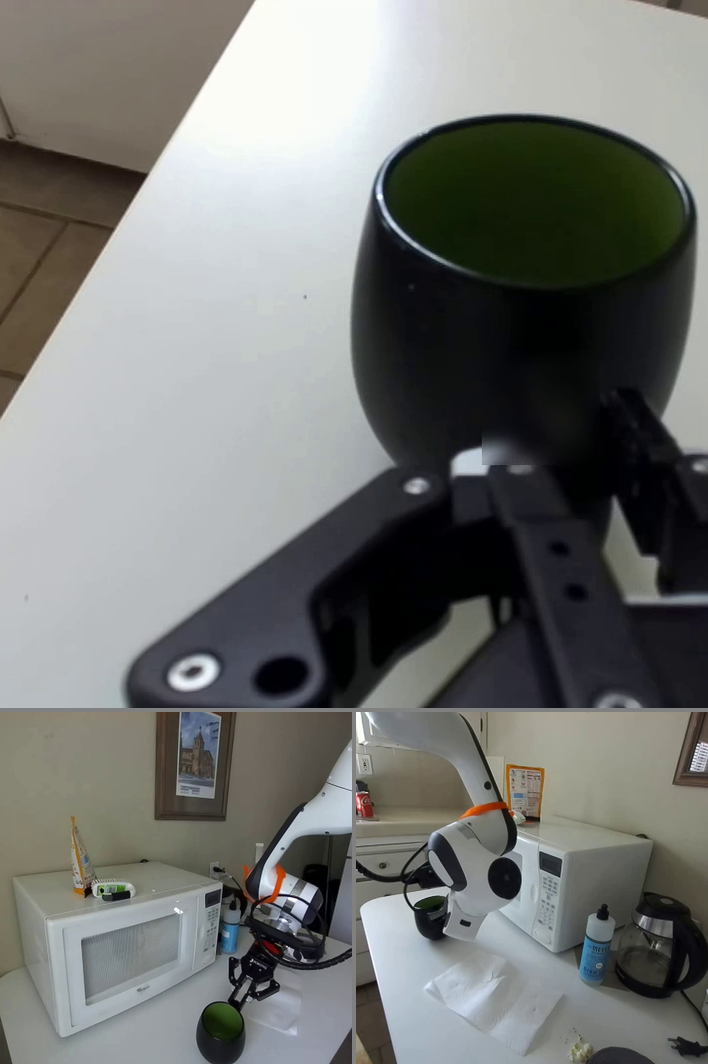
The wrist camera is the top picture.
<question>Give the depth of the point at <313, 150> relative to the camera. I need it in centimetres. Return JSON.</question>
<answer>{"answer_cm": 36.0}</answer>
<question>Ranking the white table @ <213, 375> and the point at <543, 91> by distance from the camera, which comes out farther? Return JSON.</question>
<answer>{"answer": "point at <543, 91>"}</answer>
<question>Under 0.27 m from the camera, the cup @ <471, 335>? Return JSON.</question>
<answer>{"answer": true}</answer>
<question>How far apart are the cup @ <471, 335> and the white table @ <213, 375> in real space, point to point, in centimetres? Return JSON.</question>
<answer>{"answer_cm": 15.4}</answer>
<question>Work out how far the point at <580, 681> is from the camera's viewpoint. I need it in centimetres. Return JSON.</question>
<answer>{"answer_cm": 7.0}</answer>
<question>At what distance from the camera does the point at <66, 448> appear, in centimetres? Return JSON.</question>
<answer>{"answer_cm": 26.4}</answer>
